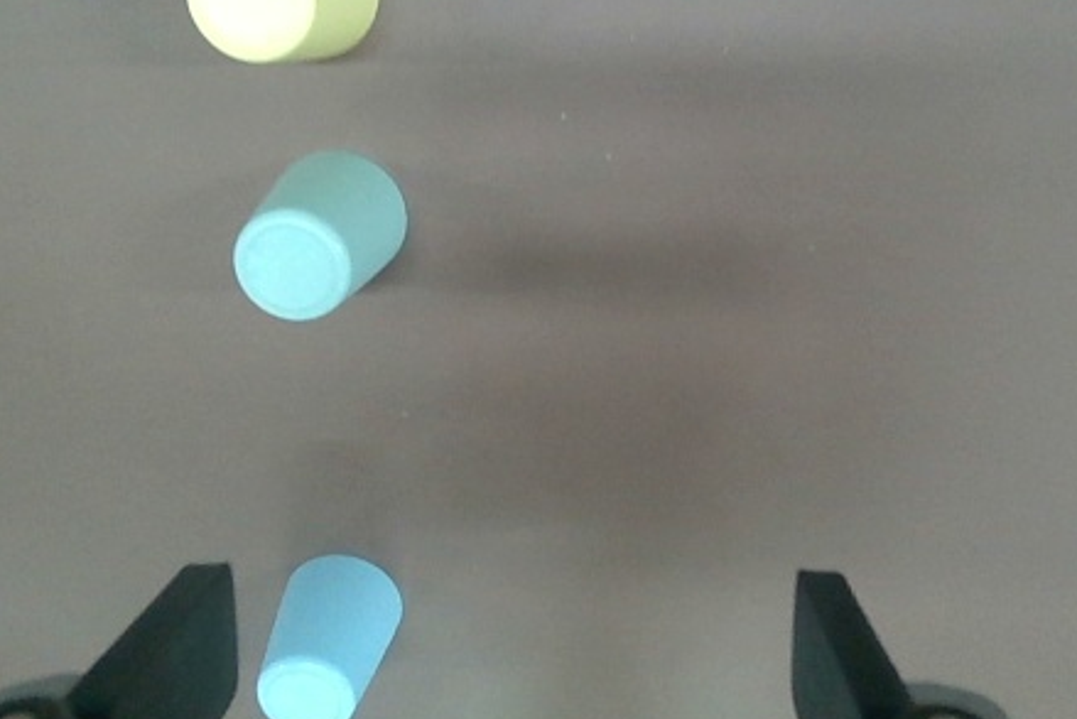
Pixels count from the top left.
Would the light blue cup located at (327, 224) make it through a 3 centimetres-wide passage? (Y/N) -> N
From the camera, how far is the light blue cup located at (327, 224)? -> From where the picture was taken, the light blue cup located at (327, 224) is about 44.4 centimetres away.
